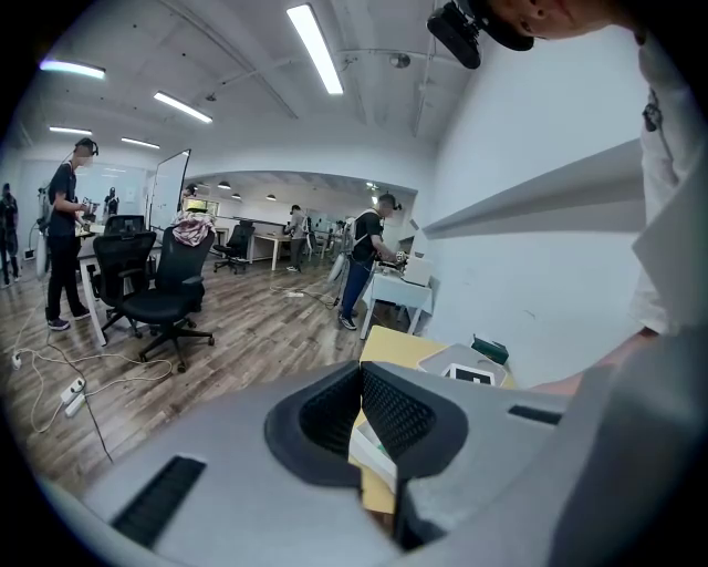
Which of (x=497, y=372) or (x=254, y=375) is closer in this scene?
(x=497, y=372)

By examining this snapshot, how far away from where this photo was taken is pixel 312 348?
147.5cm

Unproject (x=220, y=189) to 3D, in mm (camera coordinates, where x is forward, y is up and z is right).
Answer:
(4288, 2987, -4550)

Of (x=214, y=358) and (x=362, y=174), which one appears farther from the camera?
(x=362, y=174)

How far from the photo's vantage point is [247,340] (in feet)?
4.298

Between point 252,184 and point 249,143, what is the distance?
2.073 meters

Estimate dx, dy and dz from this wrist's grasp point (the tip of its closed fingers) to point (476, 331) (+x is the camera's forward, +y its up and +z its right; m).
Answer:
(0.695, -0.247, 0.671)

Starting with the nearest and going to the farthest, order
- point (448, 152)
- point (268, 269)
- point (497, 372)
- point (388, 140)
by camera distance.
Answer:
1. point (497, 372)
2. point (448, 152)
3. point (388, 140)
4. point (268, 269)

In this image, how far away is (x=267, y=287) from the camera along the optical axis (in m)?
2.498

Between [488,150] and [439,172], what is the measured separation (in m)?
1.468

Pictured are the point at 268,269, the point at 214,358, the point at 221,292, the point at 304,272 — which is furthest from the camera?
the point at 304,272

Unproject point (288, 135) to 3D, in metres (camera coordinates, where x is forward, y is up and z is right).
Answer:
(2.519, 2.788, -1.326)

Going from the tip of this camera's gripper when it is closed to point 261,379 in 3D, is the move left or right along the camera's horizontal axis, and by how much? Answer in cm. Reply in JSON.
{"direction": "left", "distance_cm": 68.8}

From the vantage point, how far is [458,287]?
3.839 feet

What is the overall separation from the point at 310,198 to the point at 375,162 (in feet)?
10.075

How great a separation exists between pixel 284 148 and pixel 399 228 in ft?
16.056

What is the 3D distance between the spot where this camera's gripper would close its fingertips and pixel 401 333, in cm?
61.6

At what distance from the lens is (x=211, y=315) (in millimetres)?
1444

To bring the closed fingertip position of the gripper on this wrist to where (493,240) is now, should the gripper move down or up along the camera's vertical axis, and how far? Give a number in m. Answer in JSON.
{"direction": "up", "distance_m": 0.281}

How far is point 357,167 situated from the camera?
2542mm

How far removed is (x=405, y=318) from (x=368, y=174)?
8.019 ft

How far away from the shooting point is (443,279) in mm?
1530

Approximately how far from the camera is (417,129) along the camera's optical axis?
2083 millimetres

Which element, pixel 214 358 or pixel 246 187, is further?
pixel 246 187

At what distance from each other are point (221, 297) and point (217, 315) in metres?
0.446

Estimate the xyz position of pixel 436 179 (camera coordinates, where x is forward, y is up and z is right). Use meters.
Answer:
(2.104, 1.452, 1.172)

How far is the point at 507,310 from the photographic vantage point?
610 mm
